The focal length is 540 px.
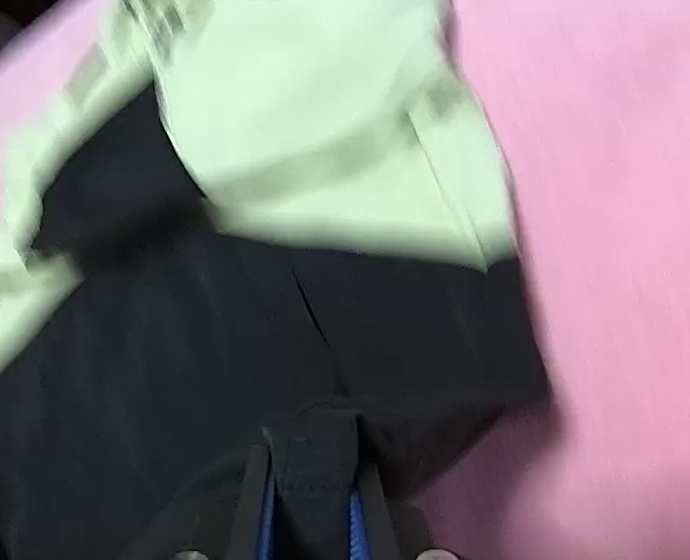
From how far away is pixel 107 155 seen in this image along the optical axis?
46.9 cm

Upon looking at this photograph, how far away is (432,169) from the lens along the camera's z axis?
0.294m

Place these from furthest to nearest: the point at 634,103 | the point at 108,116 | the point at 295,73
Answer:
the point at 108,116 > the point at 295,73 > the point at 634,103

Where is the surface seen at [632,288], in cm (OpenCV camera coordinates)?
(13.5, 0.2, 22.7)

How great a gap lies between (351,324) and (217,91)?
263 millimetres

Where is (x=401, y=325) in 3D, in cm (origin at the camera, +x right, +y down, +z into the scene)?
(2.9, 2.3, 27.3)

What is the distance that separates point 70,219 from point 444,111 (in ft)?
1.157

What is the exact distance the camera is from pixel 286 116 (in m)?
0.374

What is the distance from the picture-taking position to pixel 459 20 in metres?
0.332

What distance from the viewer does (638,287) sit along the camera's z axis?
22.6cm

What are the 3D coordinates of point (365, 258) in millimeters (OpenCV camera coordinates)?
(11, -12, 297)

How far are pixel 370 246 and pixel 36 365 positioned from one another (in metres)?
0.333

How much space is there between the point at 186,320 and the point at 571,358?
242 millimetres

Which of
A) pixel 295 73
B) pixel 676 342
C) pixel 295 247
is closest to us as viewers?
pixel 676 342

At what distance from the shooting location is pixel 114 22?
1.844ft

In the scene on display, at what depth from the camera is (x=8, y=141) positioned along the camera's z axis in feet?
2.246

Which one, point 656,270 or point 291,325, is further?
point 291,325

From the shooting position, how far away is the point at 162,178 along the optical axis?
1.350ft

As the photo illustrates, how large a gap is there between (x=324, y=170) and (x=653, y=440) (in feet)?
0.795

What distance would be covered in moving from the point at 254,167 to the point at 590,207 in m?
0.228

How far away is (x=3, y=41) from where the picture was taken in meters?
1.428

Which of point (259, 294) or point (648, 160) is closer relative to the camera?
point (648, 160)

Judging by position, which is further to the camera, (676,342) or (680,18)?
(680,18)
